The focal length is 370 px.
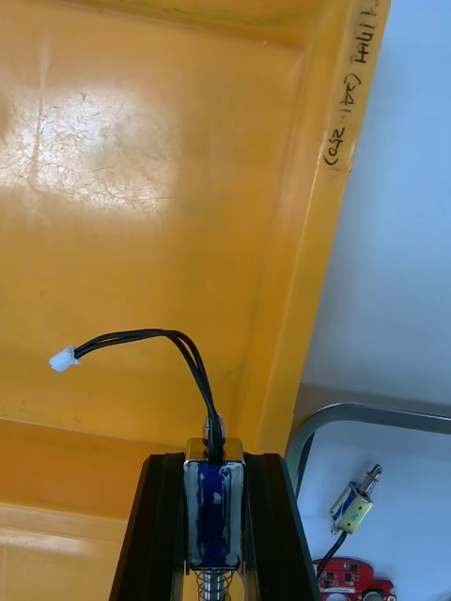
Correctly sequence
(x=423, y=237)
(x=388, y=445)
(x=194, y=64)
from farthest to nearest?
(x=388, y=445)
(x=423, y=237)
(x=194, y=64)

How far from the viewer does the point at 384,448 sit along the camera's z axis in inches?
10.39

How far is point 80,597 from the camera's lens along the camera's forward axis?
0.949ft

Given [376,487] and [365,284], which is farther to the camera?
[376,487]

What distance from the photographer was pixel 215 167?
22.6cm

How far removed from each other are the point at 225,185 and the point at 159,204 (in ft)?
0.14

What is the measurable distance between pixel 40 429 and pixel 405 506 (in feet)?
0.90

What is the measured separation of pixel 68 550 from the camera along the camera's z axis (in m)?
0.20

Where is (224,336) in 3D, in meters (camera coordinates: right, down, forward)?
(0.005, 0.030, 0.248)

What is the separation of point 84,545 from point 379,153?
0.941ft

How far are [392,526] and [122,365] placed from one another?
9.31 inches

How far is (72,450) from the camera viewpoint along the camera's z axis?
0.805 ft

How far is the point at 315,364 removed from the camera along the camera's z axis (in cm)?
25.3

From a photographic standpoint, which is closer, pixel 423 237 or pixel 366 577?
pixel 423 237

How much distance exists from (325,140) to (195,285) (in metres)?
0.12

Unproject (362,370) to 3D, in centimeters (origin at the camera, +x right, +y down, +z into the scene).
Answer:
(10.1, 5.5, 25.4)

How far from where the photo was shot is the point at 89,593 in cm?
28.9

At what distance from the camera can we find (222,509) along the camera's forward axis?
89mm

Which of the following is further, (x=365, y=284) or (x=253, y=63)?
(x=365, y=284)

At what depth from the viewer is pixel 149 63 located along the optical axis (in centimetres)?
21.4

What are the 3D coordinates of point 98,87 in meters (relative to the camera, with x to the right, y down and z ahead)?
(-0.070, -0.121, 0.217)

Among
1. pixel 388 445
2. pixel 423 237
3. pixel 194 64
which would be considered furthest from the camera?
pixel 388 445

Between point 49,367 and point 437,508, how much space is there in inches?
11.91
